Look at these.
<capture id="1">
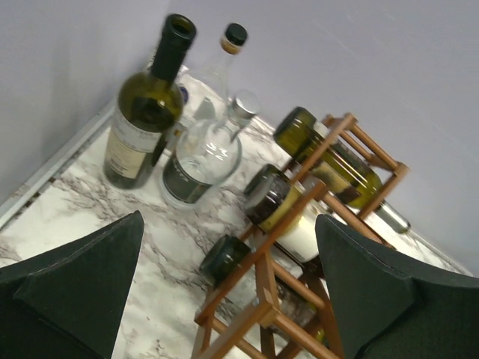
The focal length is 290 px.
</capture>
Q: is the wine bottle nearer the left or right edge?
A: right
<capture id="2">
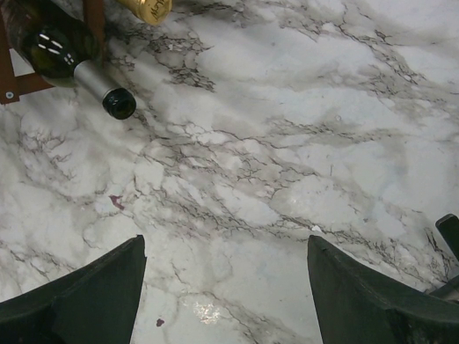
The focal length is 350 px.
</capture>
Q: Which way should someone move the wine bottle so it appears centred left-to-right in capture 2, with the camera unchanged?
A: right
